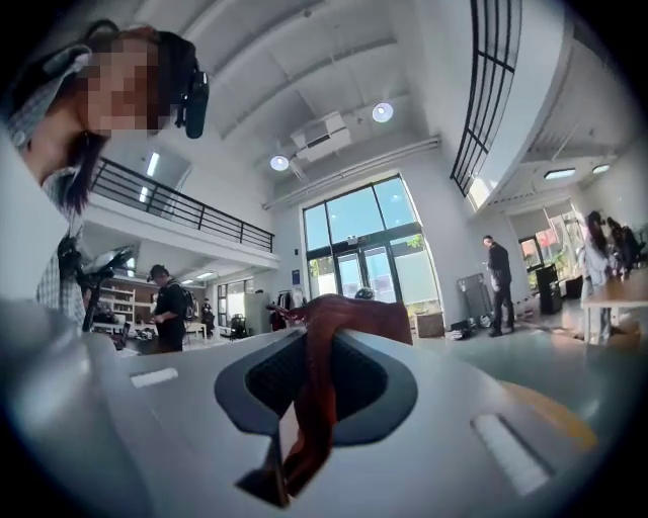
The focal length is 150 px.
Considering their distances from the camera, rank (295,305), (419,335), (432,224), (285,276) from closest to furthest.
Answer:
1. (419,335)
2. (432,224)
3. (295,305)
4. (285,276)

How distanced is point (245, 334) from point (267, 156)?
18.990 ft

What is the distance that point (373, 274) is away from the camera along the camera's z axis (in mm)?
3871

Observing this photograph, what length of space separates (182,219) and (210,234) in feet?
2.507

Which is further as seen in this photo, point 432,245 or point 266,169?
point 266,169

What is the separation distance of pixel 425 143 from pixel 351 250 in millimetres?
3688

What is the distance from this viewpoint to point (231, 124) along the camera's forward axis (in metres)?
3.048

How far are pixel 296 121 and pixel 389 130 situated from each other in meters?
2.799

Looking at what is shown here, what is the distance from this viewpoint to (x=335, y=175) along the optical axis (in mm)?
4324

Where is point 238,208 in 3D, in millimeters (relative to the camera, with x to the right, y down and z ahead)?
(-2616, -1436, 4313)

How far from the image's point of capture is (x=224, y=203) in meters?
3.895

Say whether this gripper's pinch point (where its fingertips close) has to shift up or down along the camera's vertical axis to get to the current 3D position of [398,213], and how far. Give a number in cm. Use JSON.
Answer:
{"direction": "up", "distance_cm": 117.2}

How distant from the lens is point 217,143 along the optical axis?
3.371 m

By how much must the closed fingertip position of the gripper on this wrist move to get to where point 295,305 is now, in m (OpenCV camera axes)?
(-0.707, 1.271, 3.762)

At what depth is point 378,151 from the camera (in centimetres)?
384.5

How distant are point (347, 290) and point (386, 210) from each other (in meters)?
2.489

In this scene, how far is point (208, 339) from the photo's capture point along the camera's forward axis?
3.987 meters

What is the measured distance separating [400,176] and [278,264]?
468.5cm

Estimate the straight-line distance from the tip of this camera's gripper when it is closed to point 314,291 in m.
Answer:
4.573

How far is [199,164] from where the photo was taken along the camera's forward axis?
3.442m

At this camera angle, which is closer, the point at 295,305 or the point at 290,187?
the point at 295,305

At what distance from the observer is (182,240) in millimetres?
2565

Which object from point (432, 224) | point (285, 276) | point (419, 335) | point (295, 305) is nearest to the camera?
point (419, 335)

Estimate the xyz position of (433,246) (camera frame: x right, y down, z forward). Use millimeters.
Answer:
(2543, -193, 3025)

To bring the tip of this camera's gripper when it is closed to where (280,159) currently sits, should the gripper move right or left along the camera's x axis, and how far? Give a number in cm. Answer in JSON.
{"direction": "left", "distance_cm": 113.6}

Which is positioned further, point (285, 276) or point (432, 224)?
point (285, 276)

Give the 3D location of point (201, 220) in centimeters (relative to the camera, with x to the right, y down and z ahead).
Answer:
(-296.8, -86.0, 315.0)
